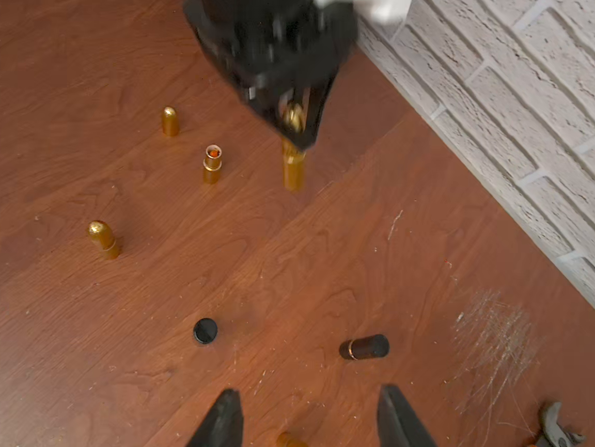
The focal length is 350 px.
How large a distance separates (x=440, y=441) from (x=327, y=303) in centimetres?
19.9

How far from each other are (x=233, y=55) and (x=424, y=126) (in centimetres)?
44.3

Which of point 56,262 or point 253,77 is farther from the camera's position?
point 56,262

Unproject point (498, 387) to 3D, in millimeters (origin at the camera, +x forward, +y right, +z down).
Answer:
(443, 261, 198)

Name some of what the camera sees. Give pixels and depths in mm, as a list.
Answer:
- opened tube [213,163]: 393 mm
- matt black tube [363,346]: 354 mm

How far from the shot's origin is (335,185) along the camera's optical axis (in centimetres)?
47.6

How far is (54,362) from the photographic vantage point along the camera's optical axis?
33.4 cm

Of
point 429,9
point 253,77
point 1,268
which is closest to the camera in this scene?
point 253,77

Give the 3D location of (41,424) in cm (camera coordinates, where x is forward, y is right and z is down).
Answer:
(31.8, -21.9, 16.1)

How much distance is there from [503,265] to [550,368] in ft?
0.47

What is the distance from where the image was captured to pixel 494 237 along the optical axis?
20.52 inches

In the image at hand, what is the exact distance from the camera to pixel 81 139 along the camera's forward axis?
0.40 m

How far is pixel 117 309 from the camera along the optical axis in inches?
14.20

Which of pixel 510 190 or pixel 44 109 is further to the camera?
pixel 510 190

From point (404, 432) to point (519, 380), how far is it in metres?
0.49

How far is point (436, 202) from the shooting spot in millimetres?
512

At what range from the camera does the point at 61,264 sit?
1.181 feet

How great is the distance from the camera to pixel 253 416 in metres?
0.36
